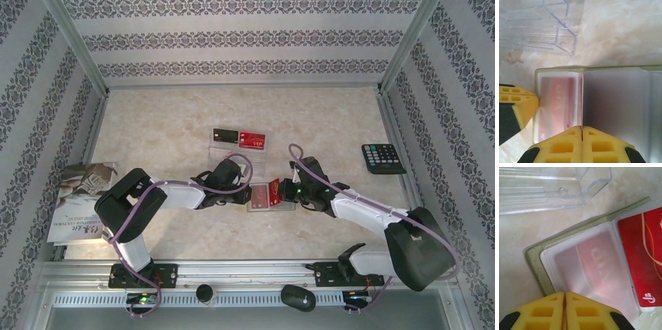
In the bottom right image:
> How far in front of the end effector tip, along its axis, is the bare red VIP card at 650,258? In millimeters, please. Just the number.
25
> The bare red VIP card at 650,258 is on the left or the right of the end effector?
right
